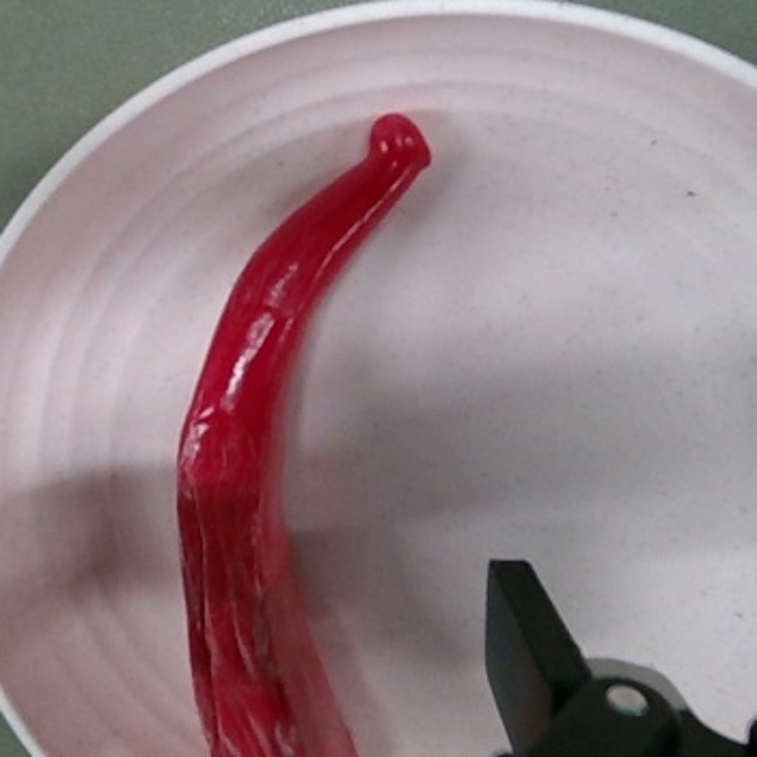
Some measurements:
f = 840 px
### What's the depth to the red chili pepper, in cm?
About 15.7 centimetres from the camera.

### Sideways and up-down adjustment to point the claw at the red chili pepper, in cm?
Just 0.5 centimetres to the right and 2.1 centimetres down.

